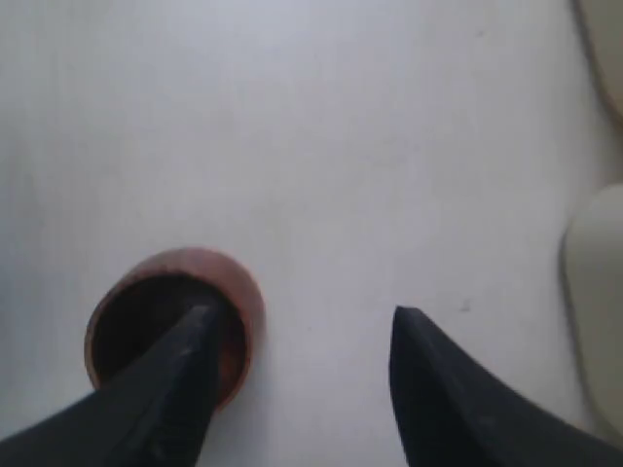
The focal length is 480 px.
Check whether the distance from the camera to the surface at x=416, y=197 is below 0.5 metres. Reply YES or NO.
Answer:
YES
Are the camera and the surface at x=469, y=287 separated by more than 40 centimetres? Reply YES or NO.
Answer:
NO
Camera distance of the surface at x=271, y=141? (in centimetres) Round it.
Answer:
Estimated at 28 centimetres.
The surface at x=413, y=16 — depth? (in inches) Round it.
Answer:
The camera is 11 inches from the surface at x=413, y=16.
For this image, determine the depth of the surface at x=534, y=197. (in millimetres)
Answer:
About 288 millimetres from the camera.
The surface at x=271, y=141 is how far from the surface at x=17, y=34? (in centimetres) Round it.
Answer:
Around 16 centimetres.
